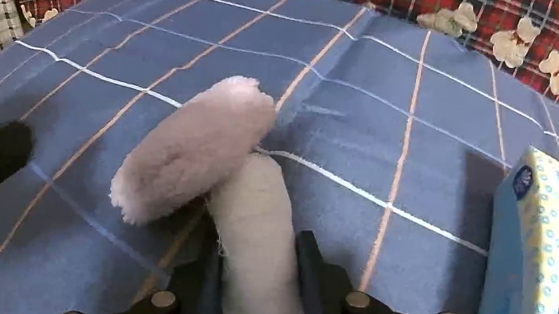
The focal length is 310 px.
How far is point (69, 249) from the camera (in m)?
0.14
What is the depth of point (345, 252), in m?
0.14
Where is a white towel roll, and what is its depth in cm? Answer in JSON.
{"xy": [249, 207], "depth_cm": 11.2}
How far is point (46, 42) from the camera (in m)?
0.28
